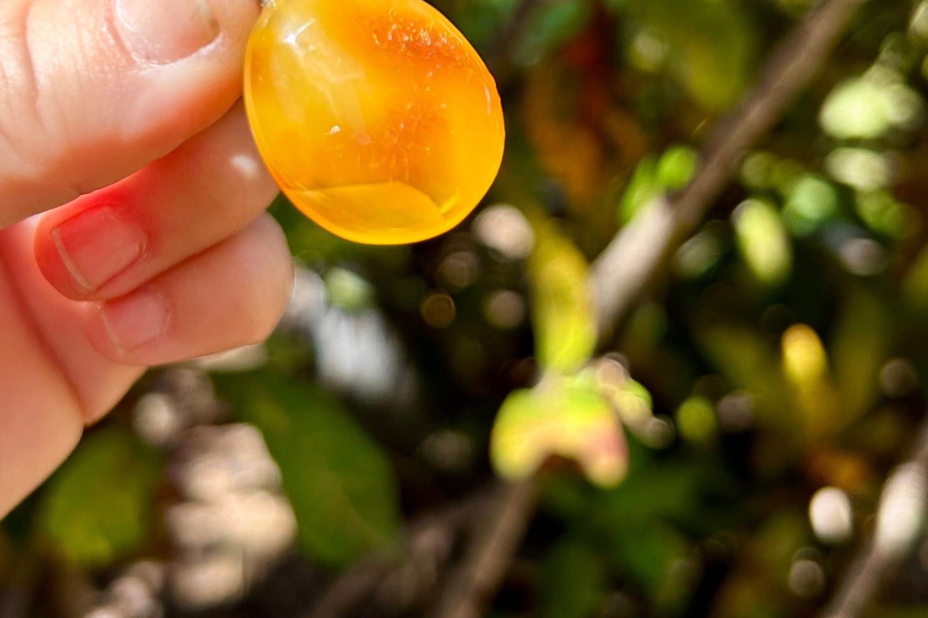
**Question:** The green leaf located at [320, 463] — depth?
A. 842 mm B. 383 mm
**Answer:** B.

